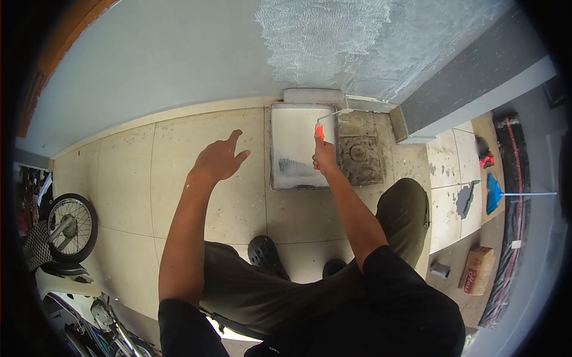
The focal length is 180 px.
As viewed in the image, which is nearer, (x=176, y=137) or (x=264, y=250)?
(x=264, y=250)

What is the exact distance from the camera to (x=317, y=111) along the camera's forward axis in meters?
0.749

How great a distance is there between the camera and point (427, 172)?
80.5 centimetres

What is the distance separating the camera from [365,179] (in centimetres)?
77.7

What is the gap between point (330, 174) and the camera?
1.630ft

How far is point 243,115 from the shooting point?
0.766 m

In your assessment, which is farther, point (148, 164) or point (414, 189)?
point (148, 164)

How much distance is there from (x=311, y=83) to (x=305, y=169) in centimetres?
33.9

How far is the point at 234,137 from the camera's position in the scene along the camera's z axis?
39.6 centimetres

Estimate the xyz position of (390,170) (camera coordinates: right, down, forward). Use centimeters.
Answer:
(46.0, -2.8, 78.6)

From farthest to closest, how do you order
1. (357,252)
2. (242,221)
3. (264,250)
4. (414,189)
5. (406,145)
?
(406,145), (242,221), (264,250), (414,189), (357,252)

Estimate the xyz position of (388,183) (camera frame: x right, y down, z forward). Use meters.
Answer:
(0.444, 0.031, 0.784)

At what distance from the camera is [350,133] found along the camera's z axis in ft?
2.605

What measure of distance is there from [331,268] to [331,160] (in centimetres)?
45.2

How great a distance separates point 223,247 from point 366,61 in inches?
27.17

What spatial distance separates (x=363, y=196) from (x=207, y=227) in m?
0.702

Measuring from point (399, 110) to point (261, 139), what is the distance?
0.661 m

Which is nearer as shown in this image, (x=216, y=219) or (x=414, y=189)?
(x=414, y=189)

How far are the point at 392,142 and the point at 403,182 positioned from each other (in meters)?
0.337

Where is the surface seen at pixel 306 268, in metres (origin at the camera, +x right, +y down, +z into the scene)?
(0.055, 0.393, 0.712)

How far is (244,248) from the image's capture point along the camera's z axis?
69.3 cm

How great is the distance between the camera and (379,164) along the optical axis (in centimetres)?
79.1

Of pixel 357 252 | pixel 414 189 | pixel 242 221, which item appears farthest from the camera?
pixel 242 221
